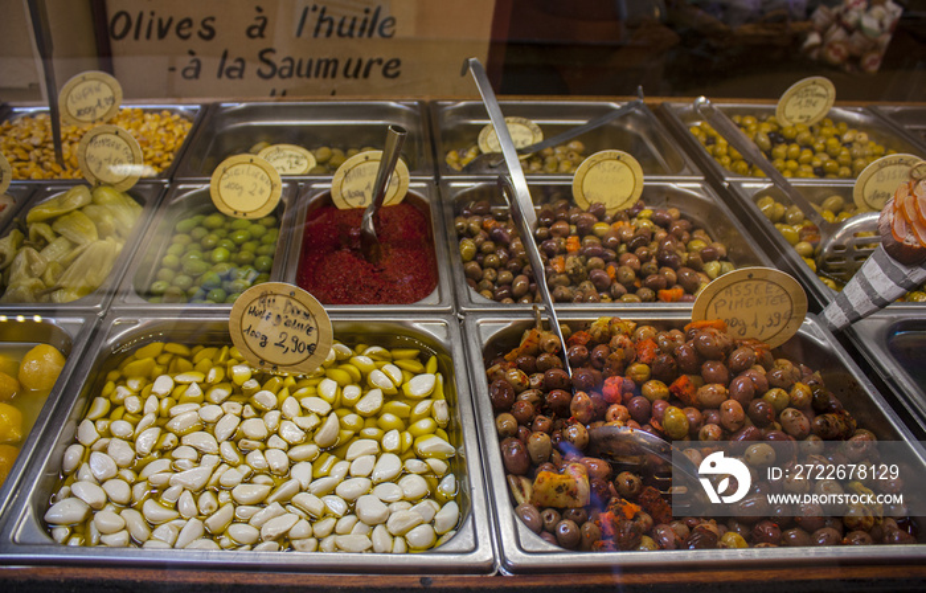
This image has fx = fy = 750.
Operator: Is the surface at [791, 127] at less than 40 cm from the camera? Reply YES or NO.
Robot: NO
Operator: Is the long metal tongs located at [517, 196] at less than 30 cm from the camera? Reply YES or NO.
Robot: NO
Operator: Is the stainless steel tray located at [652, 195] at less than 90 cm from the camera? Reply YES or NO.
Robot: YES
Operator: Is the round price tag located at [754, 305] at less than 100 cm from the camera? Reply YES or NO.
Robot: YES
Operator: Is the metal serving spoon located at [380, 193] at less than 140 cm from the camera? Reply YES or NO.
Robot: YES
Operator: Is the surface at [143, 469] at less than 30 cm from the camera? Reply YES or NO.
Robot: NO
